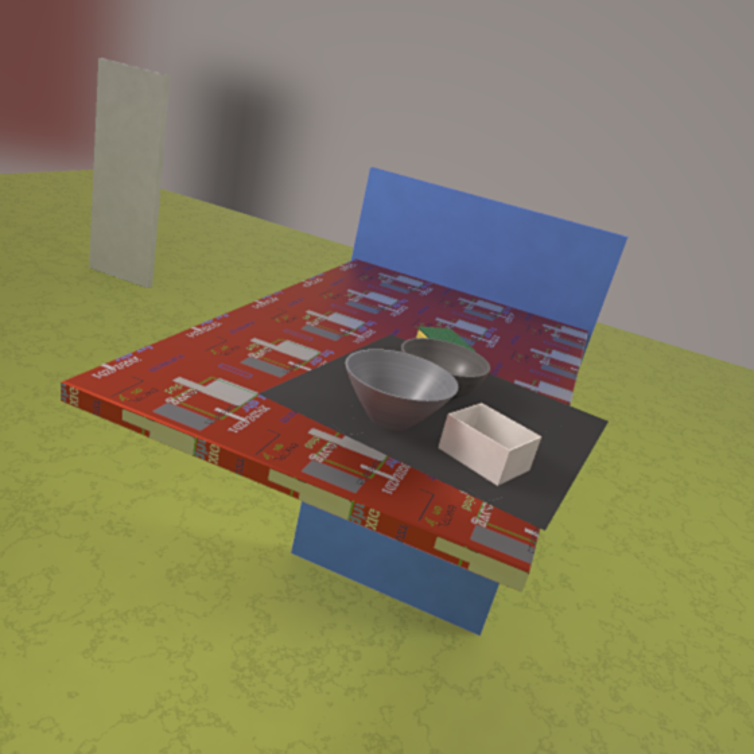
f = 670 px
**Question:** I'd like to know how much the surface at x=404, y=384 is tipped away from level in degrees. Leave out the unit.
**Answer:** 55

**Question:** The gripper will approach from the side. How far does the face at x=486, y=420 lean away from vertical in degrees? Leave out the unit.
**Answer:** 0

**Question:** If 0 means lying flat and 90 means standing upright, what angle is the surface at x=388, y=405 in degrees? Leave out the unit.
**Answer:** 58

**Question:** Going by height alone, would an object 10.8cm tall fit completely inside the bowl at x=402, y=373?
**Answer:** No.

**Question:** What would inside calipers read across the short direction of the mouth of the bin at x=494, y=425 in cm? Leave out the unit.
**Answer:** 7.1

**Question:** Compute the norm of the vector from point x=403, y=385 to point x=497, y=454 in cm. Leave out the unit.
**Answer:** 18.8

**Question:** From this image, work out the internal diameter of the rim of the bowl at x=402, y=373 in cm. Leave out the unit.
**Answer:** 14.5

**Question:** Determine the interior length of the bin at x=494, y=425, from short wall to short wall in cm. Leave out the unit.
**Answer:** 9.1

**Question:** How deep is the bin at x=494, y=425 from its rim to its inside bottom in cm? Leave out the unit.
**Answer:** 4.7

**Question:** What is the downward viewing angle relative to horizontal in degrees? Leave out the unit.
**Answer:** 23

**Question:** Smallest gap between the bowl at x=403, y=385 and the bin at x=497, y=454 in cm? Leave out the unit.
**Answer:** 1.4

